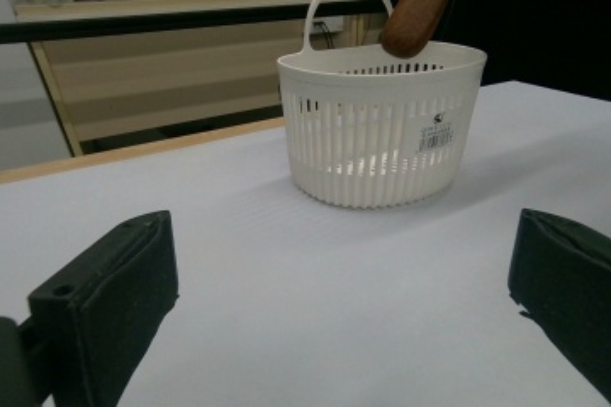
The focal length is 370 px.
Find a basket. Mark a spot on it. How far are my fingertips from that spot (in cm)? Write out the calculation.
Where the fingertips would meet: pixel (334, 228), depth ≈ 11.4 cm
Basket: pixel (377, 107), depth ≈ 23.6 cm
Forward = object depth − fingertip depth = 23.6 − 11.4 = 12.2 cm
Right of the fingertips ≈ 3.8 cm
Down from the fingertips ≈ -6.9 cm
Straight-line distance = √(forward² + right² + down²) = √(12.2² + 3.8² + (-6.9)²) = 14.5 cm
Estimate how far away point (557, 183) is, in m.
0.31
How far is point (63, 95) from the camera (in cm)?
118.4
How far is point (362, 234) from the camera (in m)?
0.26
